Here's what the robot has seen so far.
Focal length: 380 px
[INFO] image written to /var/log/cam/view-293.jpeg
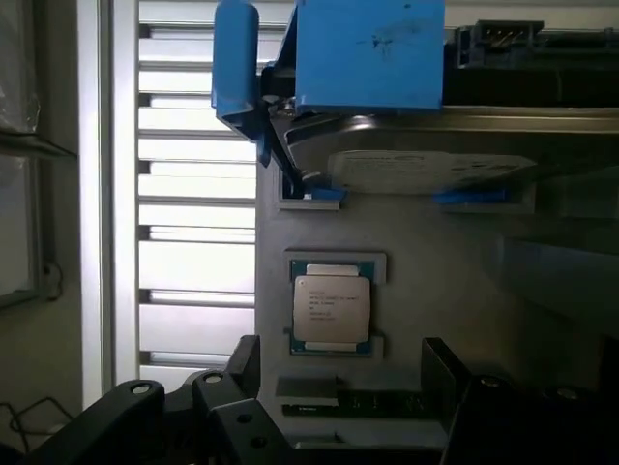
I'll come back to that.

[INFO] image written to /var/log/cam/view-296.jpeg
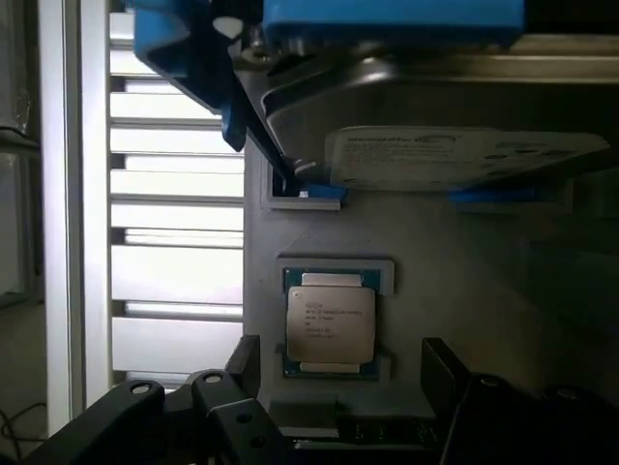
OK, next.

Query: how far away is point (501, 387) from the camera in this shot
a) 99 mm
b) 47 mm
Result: a
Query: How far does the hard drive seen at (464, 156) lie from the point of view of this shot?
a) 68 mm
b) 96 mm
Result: b
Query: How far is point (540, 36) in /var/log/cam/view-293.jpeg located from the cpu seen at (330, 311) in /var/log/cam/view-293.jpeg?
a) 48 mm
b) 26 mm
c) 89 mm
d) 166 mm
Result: d
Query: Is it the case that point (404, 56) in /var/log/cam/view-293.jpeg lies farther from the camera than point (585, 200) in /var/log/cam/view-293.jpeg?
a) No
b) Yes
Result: a
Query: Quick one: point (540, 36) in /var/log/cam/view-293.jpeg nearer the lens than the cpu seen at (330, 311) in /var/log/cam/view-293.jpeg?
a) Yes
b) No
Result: a
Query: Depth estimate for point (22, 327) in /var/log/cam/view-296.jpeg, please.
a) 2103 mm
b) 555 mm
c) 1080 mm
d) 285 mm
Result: c
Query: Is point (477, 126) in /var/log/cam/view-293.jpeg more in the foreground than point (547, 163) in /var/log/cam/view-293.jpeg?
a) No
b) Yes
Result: b
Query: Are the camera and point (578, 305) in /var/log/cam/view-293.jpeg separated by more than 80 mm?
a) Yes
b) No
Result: a
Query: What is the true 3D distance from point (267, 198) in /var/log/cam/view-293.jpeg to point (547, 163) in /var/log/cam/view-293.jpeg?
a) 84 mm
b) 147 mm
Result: b
